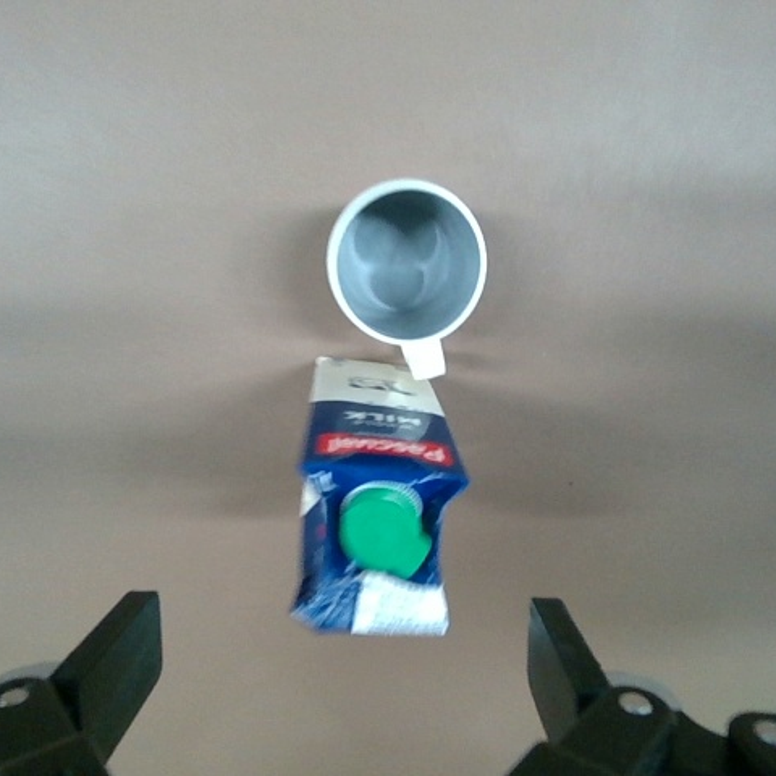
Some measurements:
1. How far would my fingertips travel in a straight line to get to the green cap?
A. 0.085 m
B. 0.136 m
A
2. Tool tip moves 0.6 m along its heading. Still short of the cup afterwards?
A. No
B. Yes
A
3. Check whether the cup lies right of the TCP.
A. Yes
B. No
A
